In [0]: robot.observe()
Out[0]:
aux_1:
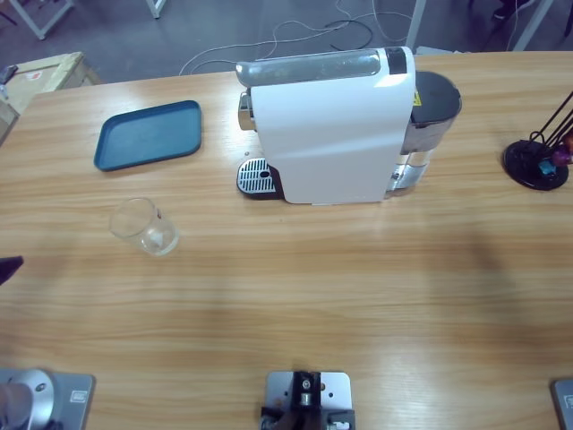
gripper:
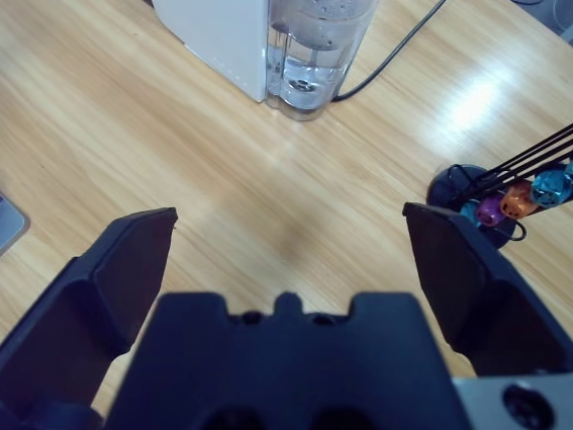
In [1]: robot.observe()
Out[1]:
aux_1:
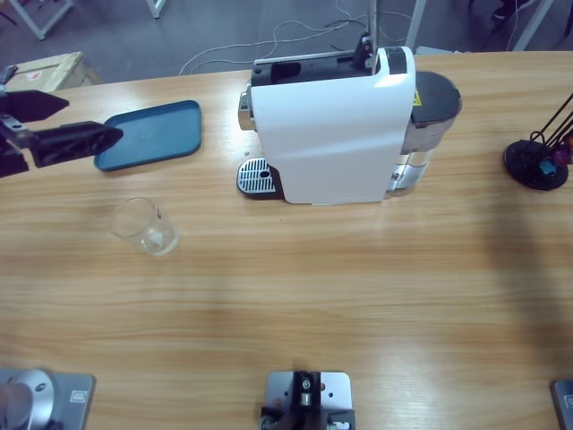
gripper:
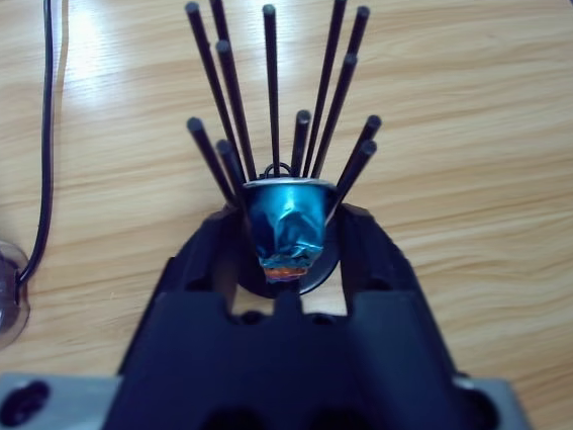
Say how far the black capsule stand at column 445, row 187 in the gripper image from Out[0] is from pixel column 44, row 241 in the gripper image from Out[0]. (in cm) 45.0
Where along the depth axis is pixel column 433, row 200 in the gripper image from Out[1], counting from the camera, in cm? 27.7
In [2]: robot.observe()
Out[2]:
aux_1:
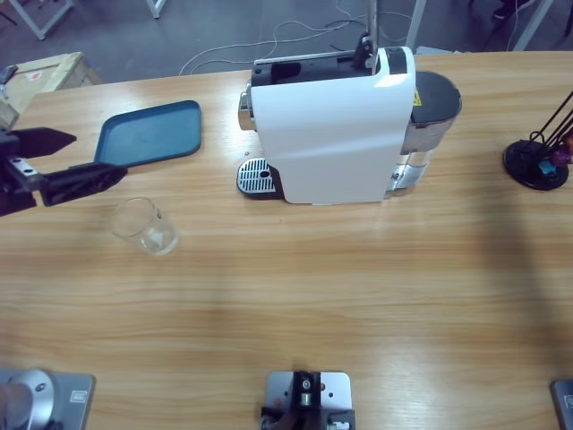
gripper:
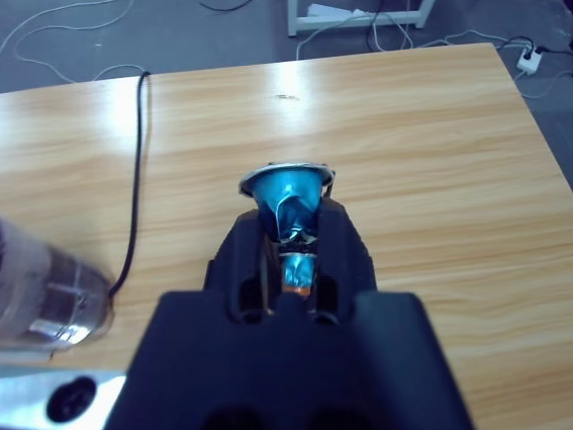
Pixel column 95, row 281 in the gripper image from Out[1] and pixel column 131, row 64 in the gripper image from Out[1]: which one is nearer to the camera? pixel column 95, row 281 in the gripper image from Out[1]
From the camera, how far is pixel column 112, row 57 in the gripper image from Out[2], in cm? 159.7
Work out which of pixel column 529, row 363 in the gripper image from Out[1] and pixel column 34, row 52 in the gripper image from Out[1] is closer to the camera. pixel column 529, row 363 in the gripper image from Out[1]
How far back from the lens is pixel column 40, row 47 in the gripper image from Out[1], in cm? 31.7
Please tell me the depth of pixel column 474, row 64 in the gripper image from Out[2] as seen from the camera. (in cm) 50.4
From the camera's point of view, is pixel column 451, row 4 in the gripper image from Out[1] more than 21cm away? Yes.
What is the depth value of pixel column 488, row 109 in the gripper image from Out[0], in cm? 41.0
